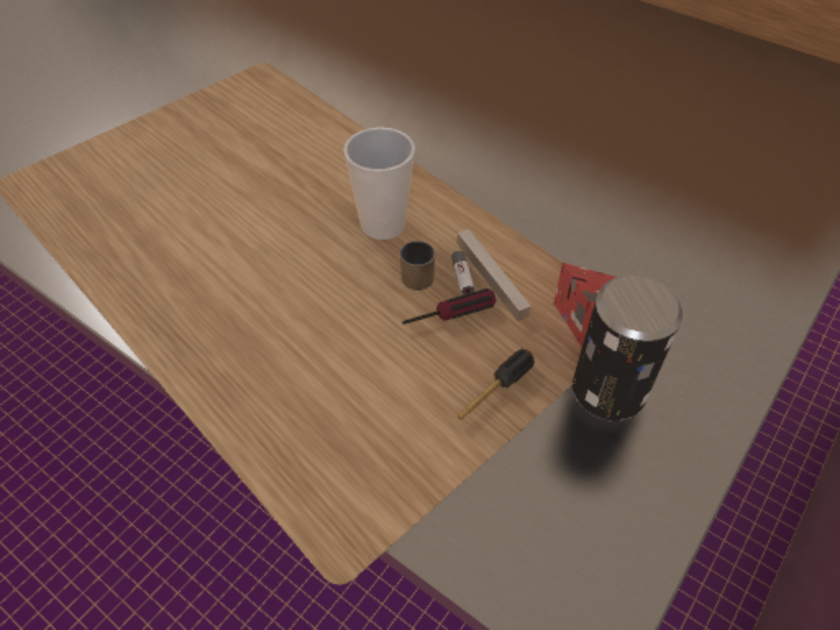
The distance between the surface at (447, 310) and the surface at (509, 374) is 92 mm.
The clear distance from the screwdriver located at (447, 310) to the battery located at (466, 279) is 7 mm.
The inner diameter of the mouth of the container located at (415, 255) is 33 mm.
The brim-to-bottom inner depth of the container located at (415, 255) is 31 mm.
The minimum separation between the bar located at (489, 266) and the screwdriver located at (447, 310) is 9 mm.
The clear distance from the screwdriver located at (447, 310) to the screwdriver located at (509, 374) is 59 mm.
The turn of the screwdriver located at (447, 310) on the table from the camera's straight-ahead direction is 69 degrees.
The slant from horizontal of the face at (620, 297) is 0 degrees.
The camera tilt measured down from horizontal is 50 degrees.
